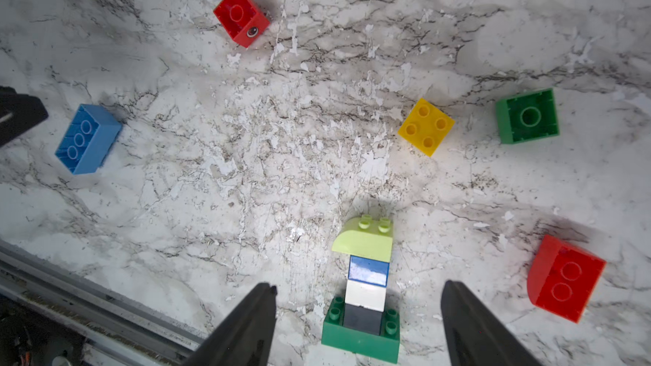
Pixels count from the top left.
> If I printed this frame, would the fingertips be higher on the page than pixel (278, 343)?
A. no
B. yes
B.
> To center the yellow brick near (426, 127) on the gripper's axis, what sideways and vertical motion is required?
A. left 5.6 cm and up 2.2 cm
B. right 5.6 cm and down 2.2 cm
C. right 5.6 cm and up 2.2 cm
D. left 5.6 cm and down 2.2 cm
C.
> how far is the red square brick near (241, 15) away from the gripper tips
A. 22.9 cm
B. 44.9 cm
A.
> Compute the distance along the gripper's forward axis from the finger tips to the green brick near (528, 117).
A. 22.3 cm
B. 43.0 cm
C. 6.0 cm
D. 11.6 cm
D.
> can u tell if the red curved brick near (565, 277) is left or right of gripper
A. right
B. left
A.
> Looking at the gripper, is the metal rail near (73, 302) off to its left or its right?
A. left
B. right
A.
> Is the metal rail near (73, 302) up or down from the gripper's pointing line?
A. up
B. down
B.
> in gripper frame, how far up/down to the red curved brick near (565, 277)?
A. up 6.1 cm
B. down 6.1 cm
B.
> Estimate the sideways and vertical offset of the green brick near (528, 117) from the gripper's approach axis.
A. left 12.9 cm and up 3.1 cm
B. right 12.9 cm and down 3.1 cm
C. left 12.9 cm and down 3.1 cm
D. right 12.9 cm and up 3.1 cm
D.
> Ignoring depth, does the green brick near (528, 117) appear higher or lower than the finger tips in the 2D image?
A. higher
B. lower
A.
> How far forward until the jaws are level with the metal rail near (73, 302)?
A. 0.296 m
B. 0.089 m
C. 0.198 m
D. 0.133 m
D.
